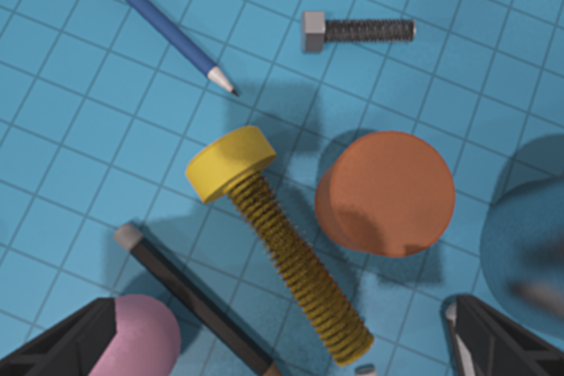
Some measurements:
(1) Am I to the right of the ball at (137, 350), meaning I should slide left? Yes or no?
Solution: Yes.
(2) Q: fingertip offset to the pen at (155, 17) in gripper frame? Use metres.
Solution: Left: 0.063 m, up: 0.085 m, forward: 0.129 m.
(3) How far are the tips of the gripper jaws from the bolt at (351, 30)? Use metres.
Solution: 0.151 m.
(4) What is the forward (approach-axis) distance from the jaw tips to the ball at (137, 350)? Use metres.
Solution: 0.053 m.
